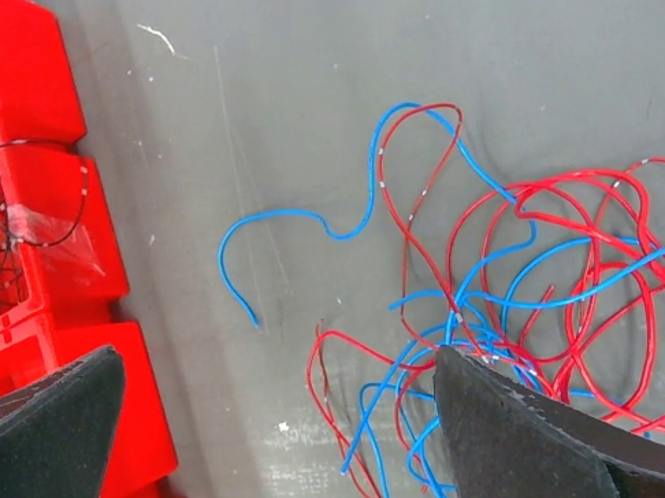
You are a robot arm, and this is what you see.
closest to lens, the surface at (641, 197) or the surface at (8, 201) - the surface at (641, 197)
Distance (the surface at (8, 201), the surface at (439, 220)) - 239 mm
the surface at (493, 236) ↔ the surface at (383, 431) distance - 115 mm
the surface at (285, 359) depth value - 305 mm
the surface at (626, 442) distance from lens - 85 mm
